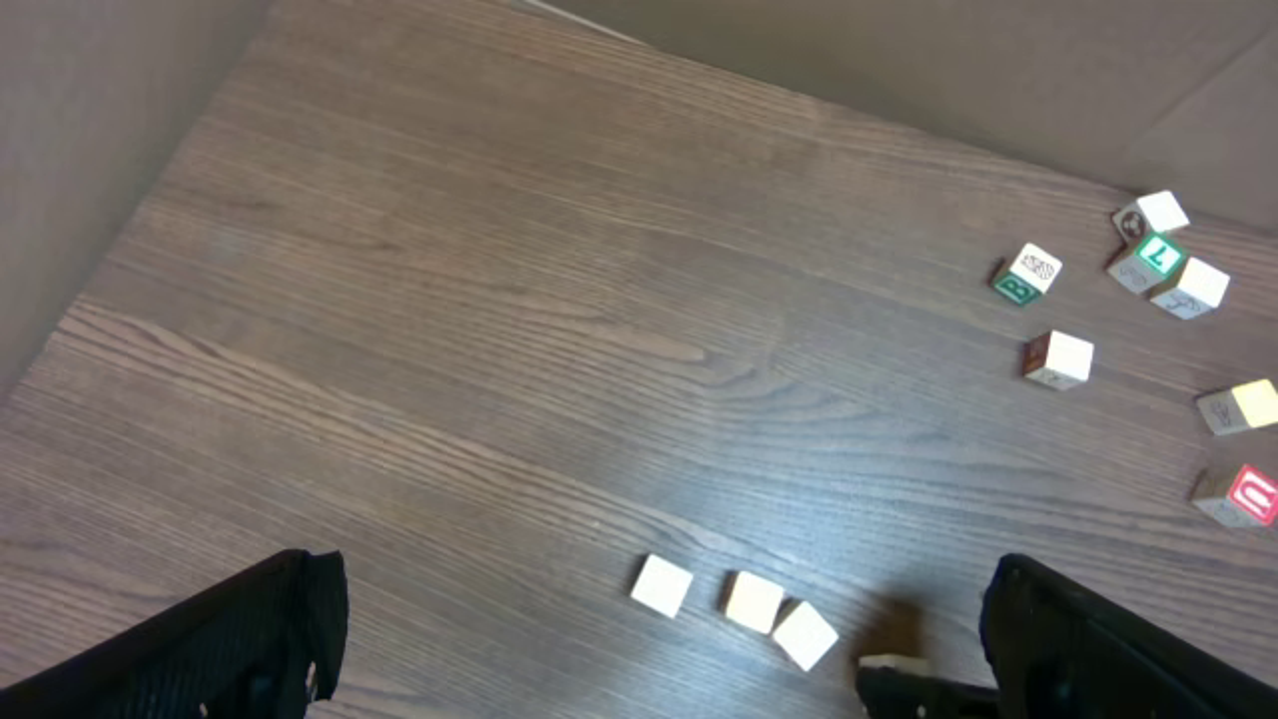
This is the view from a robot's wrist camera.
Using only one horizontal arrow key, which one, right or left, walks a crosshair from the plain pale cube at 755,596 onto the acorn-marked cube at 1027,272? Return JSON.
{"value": "right"}
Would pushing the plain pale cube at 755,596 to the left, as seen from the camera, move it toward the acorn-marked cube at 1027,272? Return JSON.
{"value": "no"}
